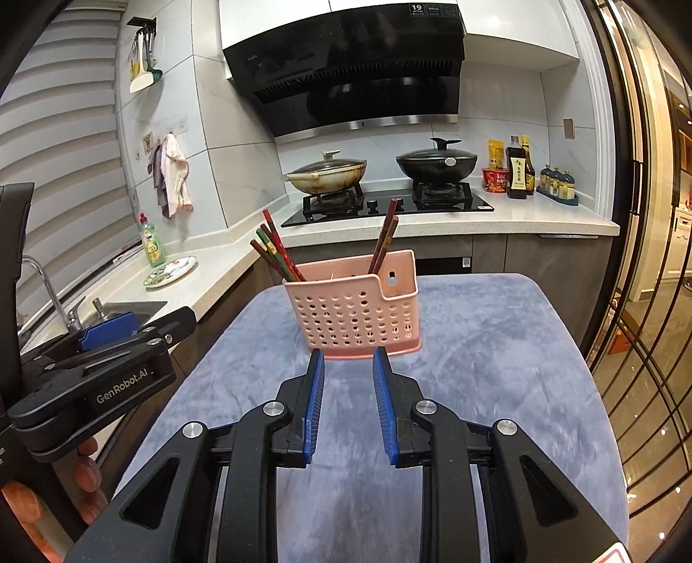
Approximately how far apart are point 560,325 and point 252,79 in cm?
126.1

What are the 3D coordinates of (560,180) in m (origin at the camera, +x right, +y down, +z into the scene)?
(0.927, -0.482, 0.817)

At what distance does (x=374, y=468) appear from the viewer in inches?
10.05

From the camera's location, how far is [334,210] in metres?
1.00

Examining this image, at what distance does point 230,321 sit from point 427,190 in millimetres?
868

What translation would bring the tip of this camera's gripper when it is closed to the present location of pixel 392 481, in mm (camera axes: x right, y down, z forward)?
(47, 171, 107)

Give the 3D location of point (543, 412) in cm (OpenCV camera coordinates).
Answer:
(25.1, 15.6, 25.0)

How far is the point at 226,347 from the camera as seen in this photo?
1.649ft

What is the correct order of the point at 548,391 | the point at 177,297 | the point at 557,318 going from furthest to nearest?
the point at 177,297 → the point at 557,318 → the point at 548,391

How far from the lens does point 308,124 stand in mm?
1083

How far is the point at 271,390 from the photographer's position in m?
0.39

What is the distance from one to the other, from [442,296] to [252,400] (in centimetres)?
40.1

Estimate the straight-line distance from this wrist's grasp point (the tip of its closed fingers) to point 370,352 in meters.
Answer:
0.29

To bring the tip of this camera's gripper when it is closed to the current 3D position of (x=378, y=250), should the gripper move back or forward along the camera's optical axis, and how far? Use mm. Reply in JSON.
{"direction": "forward", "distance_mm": 215}

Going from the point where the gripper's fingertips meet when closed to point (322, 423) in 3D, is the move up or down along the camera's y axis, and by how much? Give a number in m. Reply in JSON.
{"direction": "down", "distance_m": 0.138}

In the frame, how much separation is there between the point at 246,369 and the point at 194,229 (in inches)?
28.68

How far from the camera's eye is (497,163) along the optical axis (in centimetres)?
105.1

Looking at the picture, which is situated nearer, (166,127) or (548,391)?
(548,391)

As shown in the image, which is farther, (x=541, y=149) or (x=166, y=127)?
(x=541, y=149)

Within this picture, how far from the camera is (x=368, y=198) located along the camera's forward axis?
112.7 centimetres

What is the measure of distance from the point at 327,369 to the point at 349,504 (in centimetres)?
22.0

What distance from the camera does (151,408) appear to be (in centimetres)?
38.9

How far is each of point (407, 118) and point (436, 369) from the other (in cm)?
112.6

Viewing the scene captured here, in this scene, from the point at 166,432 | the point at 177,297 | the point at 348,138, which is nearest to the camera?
the point at 166,432

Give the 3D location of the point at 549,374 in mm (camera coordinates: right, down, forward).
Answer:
(294, 122, 296)

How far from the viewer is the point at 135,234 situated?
0.92 m
